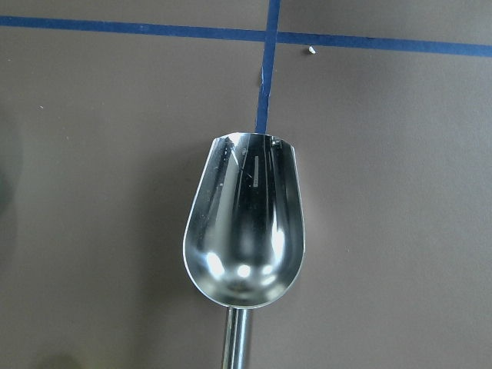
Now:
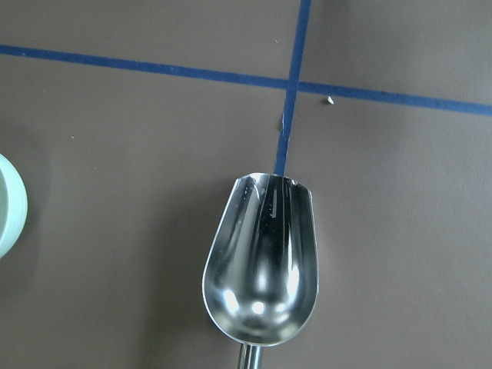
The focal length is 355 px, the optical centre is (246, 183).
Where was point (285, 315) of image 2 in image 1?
[272, 277]
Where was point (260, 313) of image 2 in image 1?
[247, 276]
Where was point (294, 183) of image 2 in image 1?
[275, 141]
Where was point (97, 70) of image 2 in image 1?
[63, 33]
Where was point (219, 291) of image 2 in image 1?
[202, 256]
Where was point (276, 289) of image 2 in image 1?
[262, 251]
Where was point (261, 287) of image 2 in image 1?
[247, 251]
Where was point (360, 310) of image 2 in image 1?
[351, 269]
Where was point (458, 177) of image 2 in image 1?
[451, 125]
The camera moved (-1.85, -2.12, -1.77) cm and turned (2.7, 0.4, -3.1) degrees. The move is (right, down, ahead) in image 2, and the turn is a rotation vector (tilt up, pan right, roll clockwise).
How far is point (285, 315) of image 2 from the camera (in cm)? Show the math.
Match in image 1: (272, 277)
Lens distortion: small
Without the rotation = (272, 277) rotated by (-2.7, -0.4, 3.1) degrees = (264, 296)
Parallax in x = 264 - 285 = -21 px
Pixels from centre = 264 - 246 = 18 px
Depth = (focal length * move right - pixels from centre * move ahead) / parallax = (355 * (-1.85) - 18 * (-1.77)) / (-21) = (-656.75 - (-31.86)) / (-21) = -624.89 / (-21) = 29.8 cm
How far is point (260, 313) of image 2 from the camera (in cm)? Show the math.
Match in image 1: (247, 276)
Lens distortion: small
Without the rotation = (247, 276) rotated by (-2.7, -0.4, 3.1) degrees = (239, 294)
Parallax in x = 239 - 260 = -21 px
Pixels from centre = 239 - 246 = -7 px
Depth = (focal length * move right - pixels from centre * move ahead) / parallax = (355 * (-1.85) - (-7) * (-1.77)) / (-21) = (-656.75 - 12.39) / (-21) = -669.14 / (-21) = 31.9 cm
